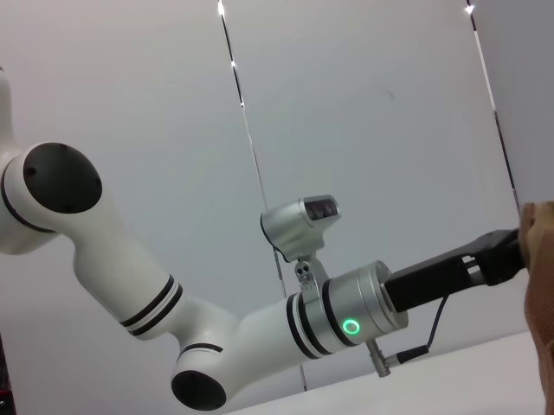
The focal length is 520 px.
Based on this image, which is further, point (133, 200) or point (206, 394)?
point (133, 200)

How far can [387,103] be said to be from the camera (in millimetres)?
836

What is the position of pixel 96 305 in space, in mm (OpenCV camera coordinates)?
(-282, 147, 800)

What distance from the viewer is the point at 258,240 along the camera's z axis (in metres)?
0.82

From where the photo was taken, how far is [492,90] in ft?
2.79

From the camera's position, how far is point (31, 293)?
0.79 metres

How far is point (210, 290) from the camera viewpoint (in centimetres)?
81.0

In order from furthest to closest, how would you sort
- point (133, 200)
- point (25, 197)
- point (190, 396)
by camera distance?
1. point (133, 200)
2. point (190, 396)
3. point (25, 197)

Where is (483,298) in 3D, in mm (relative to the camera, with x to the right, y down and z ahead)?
(315, 141, 829)

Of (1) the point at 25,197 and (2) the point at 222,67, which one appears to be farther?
(2) the point at 222,67

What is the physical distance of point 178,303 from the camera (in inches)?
19.82

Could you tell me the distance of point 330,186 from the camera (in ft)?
2.71

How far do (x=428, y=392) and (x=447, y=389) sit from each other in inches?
1.00

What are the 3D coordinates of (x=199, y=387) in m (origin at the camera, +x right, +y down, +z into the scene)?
(-0.077, 0.167, 0.490)

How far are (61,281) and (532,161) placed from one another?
0.74 meters

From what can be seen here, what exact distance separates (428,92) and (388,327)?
1.656 feet

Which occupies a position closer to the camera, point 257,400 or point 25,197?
point 25,197

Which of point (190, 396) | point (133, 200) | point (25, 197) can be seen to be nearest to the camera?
point (25, 197)

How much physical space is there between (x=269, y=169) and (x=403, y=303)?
0.42 m

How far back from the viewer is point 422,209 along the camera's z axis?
0.84 metres

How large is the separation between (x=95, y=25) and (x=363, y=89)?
1.400ft

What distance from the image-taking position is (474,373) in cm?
73.2

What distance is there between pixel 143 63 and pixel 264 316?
0.49 metres
